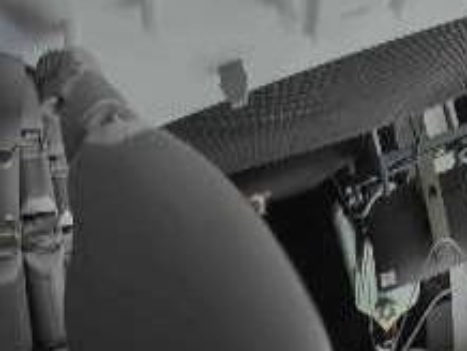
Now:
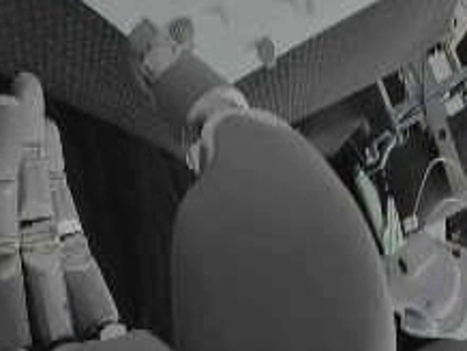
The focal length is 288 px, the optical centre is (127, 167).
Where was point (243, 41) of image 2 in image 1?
[190, 59]
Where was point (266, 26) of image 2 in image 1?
[233, 41]
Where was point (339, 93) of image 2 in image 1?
[330, 138]
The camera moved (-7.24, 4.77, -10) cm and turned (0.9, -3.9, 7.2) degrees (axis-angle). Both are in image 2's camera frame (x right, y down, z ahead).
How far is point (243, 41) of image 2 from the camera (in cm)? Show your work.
Match in image 1: (190, 59)
Lens distortion: too large to triangulate
Depth by eye ≈ 28.6 cm
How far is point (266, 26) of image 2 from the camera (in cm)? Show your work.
Match in image 1: (233, 41)
Lens distortion: too large to triangulate
Depth by eye ≈ 27.0 cm
